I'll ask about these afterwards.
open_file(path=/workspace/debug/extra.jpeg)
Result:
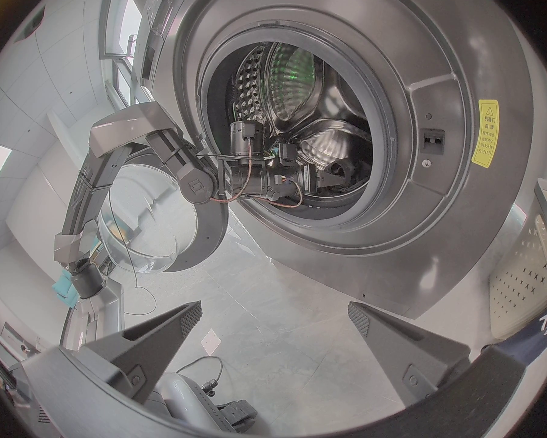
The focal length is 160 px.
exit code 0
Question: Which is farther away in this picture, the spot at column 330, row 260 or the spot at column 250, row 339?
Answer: the spot at column 250, row 339

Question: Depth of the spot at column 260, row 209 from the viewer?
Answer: 40.2 cm

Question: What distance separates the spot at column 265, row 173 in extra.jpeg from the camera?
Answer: 24.4 cm

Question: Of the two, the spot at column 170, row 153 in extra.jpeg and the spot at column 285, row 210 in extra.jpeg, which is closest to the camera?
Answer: the spot at column 170, row 153 in extra.jpeg

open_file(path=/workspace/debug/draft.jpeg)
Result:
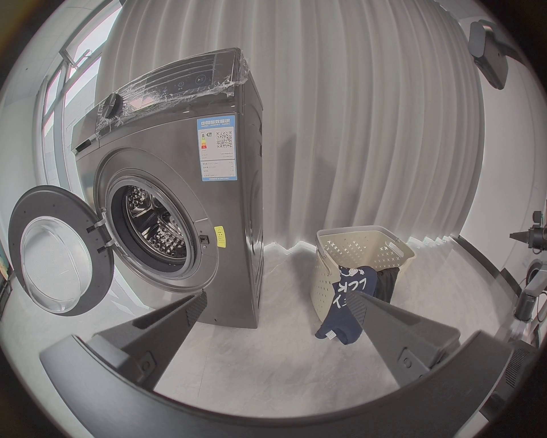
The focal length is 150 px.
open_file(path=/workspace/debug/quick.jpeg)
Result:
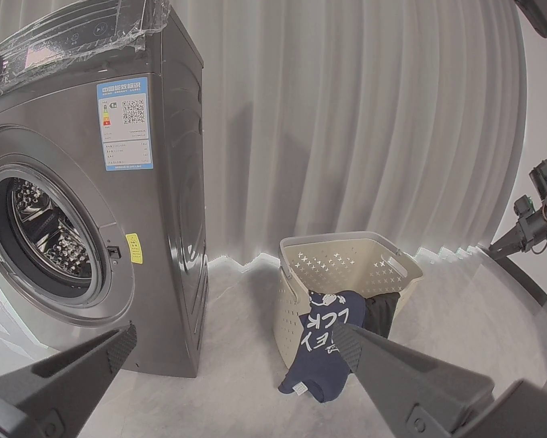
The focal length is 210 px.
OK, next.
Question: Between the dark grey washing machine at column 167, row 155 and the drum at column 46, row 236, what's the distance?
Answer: 60.2 cm

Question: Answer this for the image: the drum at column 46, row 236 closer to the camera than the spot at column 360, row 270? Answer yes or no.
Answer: yes

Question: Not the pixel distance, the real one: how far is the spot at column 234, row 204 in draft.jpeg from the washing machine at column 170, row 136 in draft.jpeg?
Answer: 17.7 cm

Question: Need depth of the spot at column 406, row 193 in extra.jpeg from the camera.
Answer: 13.8 cm

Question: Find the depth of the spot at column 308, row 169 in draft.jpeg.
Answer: 83.0 cm

